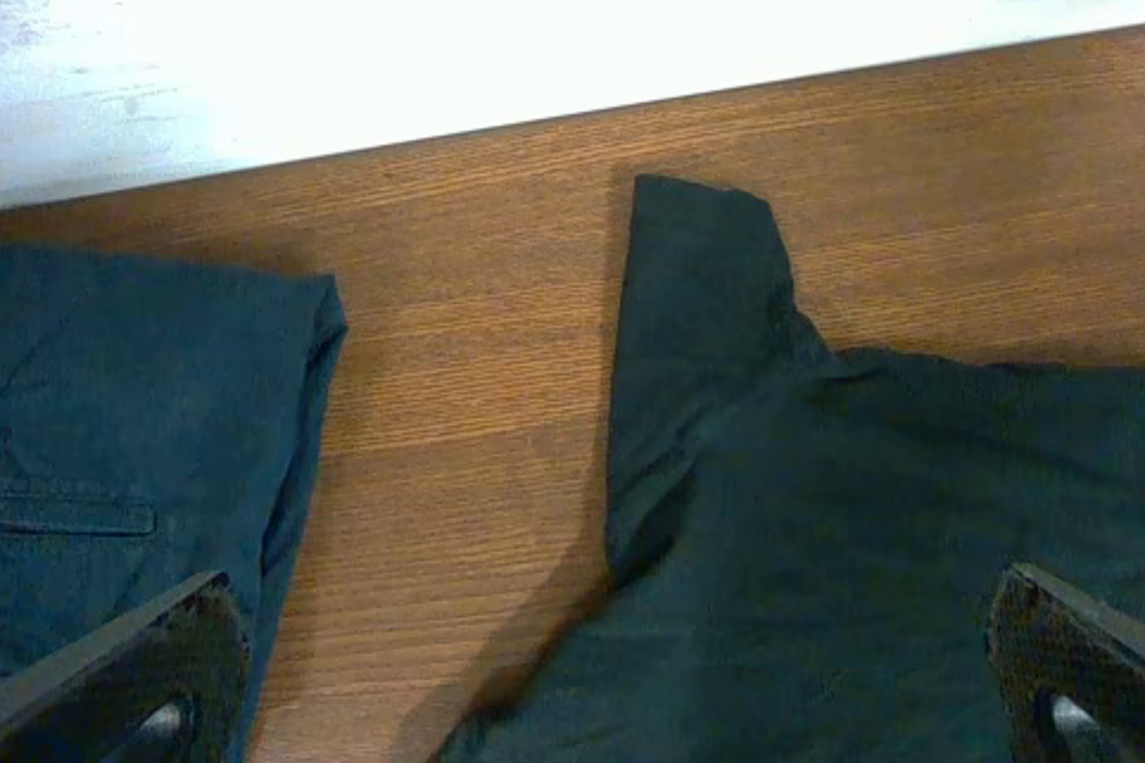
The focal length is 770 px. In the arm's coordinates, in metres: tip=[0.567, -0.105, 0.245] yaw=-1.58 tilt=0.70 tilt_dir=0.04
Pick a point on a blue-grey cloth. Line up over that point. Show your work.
Blue-grey cloth: pixel (93, 383)
Going straight down, the gripper lands at: (638, 550)
Offset right in the picture ≈ -0.225 m
Offset up in the picture ≈ 0.063 m
Picture right, in the arm's axes = (cos(yaw), sin(yaw)) = (cos(-1.58), sin(-1.58)) = (-0.009, -1.000)
Picture up, in the arm's axes = (-sin(yaw), cos(yaw)) = (1.000, -0.009)
Move = offset right · picture right + offset up · picture up = -0.225 · (-0.009, -1.000) + 0.063 · (1.000, -0.009) = (0.065, 0.224) m
Goal = tip + move = (0.567, -0.105) + (0.065, 0.224) = (0.632, 0.119) m
Length of the move = √(0.065² + 0.224²) = 0.233 m
Lined up already (within 0.02 m)? 0.233 ≥ 0.02, so no
